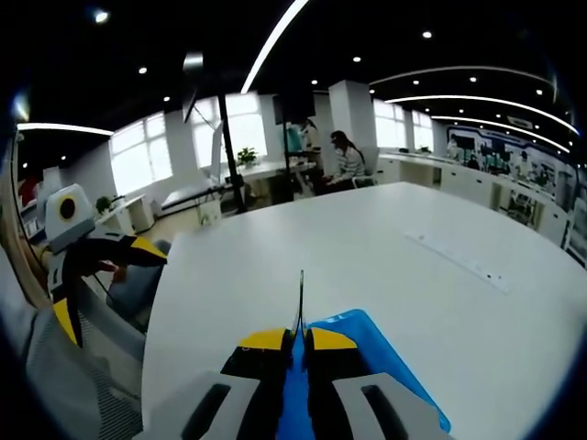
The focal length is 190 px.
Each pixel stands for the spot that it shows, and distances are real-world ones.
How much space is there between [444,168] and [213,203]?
2687mm

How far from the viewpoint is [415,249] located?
362mm

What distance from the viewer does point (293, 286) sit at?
0.313m

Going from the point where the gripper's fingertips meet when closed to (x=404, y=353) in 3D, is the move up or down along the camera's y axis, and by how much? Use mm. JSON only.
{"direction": "down", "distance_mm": 80}

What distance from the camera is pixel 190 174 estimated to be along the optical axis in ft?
11.815

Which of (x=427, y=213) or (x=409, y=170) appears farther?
(x=409, y=170)

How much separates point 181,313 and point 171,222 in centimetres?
367.5

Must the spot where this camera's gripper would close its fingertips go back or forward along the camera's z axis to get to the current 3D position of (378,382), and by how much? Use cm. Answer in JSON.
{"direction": "back", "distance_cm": 7.8}

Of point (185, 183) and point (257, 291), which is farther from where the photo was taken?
point (185, 183)

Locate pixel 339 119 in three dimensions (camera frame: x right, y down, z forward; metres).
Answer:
(0.949, -2.495, 3.612)

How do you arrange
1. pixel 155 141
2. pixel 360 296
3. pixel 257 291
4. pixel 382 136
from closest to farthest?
pixel 360 296, pixel 257 291, pixel 155 141, pixel 382 136

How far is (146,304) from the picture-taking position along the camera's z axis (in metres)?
0.578

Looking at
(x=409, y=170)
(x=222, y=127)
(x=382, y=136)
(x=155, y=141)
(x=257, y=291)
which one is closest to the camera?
(x=257, y=291)

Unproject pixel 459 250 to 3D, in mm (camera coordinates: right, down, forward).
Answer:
(377, 39, 327)

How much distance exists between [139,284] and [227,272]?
0.600 m

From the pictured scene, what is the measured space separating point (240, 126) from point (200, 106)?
1073 millimetres

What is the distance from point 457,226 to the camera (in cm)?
42.6

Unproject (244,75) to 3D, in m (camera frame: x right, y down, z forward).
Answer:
(-1.044, -3.192, 2.817)

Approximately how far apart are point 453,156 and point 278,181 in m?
4.801

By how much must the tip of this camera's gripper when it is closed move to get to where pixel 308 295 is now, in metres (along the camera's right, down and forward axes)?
(0.015, 0.035, 0.165)

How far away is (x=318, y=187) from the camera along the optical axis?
231.2 centimetres

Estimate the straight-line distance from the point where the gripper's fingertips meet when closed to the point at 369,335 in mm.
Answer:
91

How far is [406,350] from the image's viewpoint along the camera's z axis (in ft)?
0.567

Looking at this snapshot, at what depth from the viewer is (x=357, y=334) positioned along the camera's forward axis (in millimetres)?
186

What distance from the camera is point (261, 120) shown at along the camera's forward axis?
3.810m

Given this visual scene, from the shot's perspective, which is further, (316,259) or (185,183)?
(185,183)

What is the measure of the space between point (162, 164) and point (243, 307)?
4.395 meters
